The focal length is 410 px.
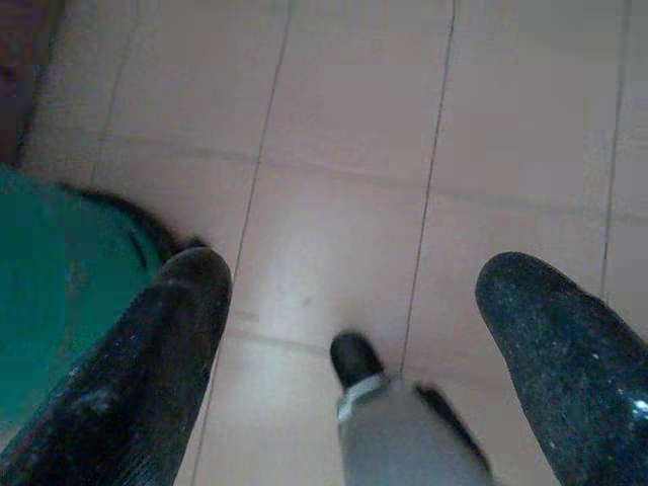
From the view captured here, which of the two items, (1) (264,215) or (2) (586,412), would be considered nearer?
(2) (586,412)

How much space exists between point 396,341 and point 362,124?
1.187 feet

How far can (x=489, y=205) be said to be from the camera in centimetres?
65.6

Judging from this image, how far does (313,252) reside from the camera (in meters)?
0.661

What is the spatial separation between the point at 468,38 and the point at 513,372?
742mm

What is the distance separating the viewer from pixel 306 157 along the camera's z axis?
683mm

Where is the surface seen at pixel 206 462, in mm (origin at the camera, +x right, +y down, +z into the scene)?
(-194, 353, 646)

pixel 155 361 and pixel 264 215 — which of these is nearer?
pixel 155 361

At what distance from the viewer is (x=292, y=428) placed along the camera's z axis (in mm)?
643

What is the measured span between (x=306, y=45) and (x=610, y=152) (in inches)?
21.02

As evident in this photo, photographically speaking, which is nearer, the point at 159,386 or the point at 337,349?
the point at 159,386

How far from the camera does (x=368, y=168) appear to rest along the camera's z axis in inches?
26.55

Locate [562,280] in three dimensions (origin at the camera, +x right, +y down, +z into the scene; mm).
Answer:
(47, 8, 80)

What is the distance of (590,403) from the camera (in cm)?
6.3

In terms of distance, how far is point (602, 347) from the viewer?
6.3cm

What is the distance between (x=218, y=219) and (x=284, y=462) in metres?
0.403

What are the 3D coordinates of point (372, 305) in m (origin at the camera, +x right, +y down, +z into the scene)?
(0.072, 0.103, 0.656)

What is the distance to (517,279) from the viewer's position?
0.087m

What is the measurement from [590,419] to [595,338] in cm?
1.3

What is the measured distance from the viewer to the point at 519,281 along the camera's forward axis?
86 millimetres

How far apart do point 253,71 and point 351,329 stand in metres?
0.473
